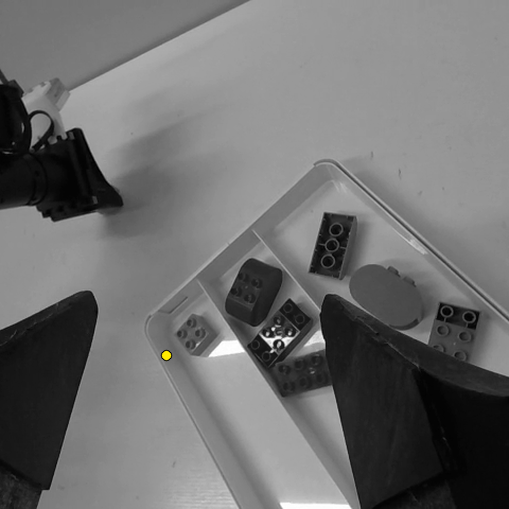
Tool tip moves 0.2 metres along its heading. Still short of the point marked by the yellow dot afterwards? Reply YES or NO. NO
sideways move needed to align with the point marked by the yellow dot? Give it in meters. 0.054 metres to the left
